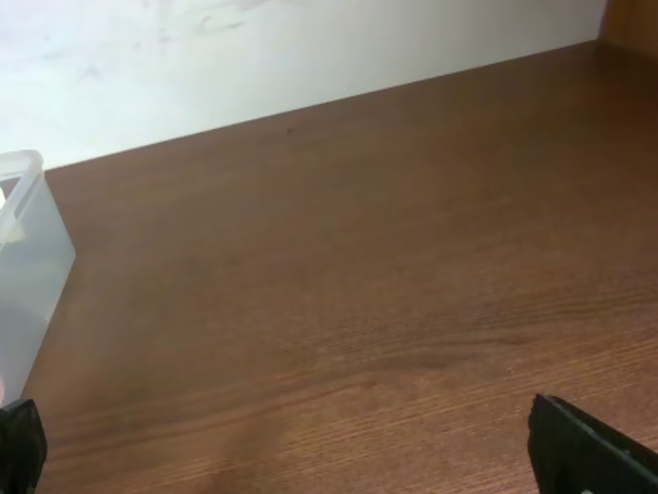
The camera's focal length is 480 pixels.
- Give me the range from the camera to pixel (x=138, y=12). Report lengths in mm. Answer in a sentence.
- The z-distance from the camera to pixel (x=138, y=12) is 497 mm.
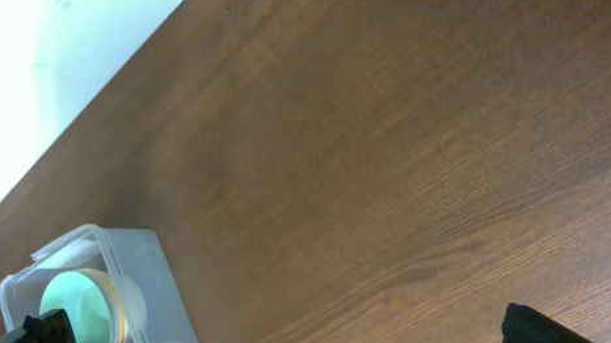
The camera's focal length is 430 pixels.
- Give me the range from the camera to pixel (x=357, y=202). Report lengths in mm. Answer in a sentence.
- The z-distance from the camera to pixel (x=357, y=202) is 421 mm.
